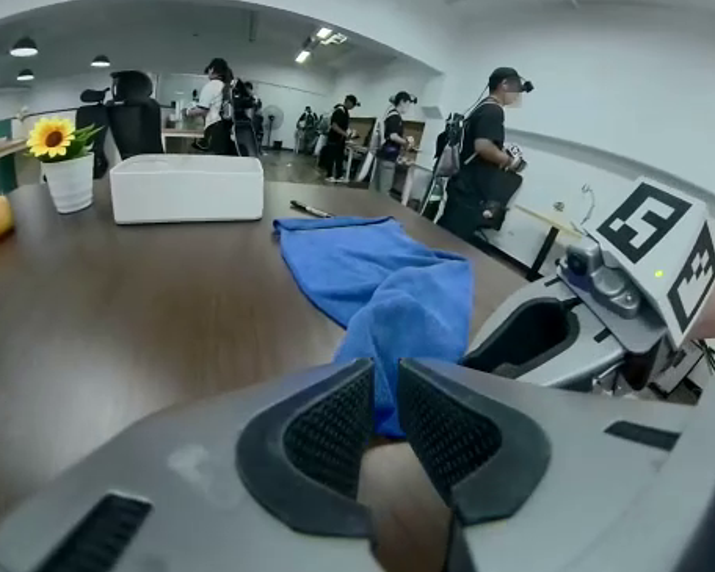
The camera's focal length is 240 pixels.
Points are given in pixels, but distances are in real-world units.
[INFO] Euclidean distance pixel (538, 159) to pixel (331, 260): 2.62 m.
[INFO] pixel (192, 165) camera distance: 0.40 m.
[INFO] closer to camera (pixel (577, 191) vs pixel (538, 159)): Pixel (577, 191).
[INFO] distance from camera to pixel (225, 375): 0.17 m.
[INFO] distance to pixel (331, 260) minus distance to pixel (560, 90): -0.95 m.
